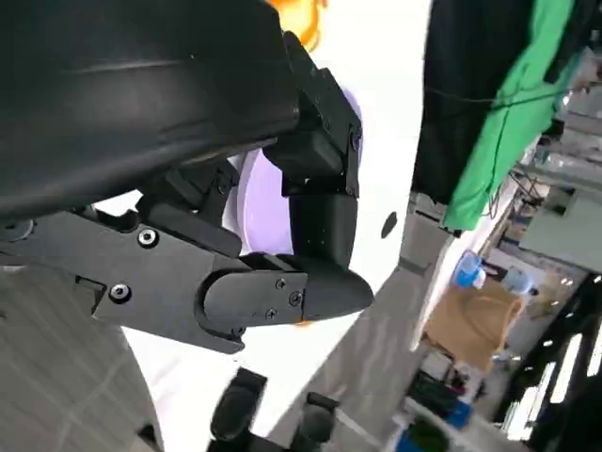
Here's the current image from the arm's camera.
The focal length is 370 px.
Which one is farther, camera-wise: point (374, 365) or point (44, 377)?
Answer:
Point (374, 365)
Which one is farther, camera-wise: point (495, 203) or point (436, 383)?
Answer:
Point (436, 383)
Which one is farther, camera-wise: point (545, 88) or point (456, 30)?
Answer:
Point (545, 88)
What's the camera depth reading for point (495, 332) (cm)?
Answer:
130.1 cm
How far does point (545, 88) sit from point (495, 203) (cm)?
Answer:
38.9 cm
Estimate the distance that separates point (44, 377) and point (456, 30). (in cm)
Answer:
128.6 cm
